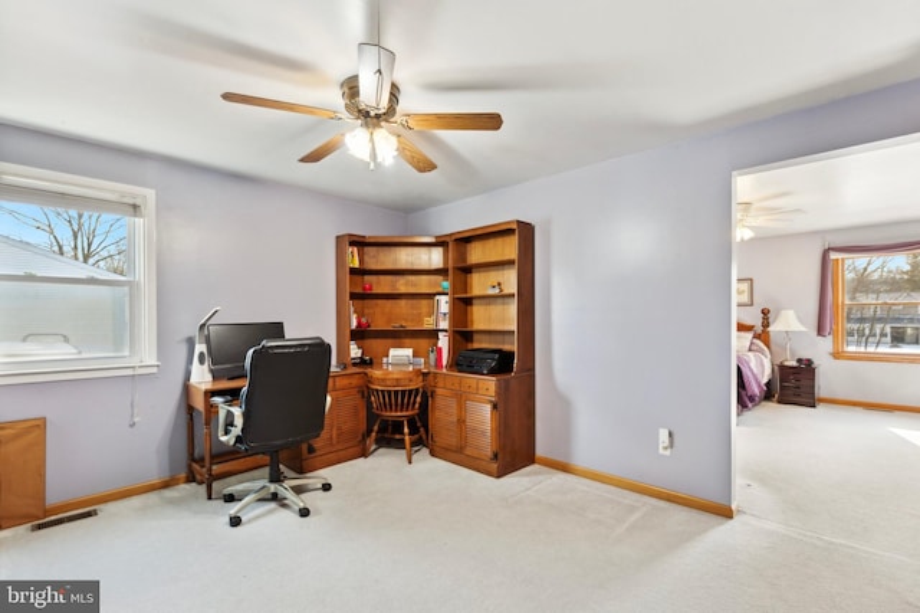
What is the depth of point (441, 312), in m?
4.324
